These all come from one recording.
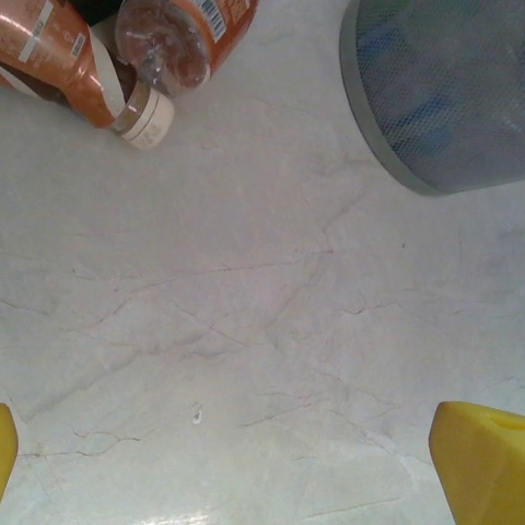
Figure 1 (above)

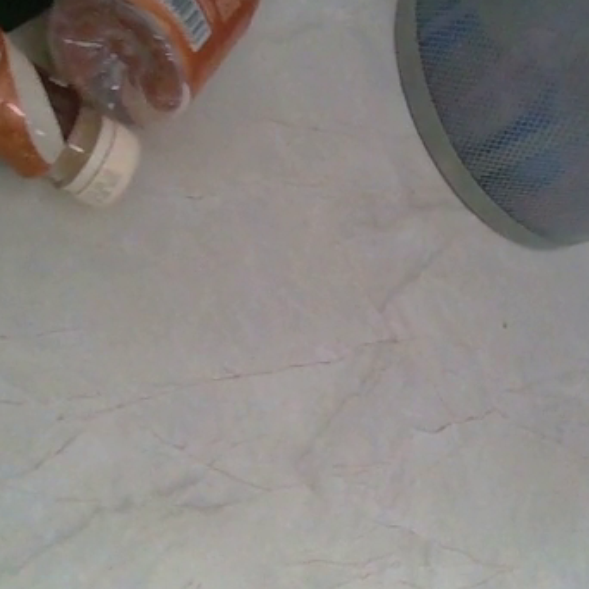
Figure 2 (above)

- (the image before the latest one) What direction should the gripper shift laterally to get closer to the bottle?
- Left.
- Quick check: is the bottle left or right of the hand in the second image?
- Left.
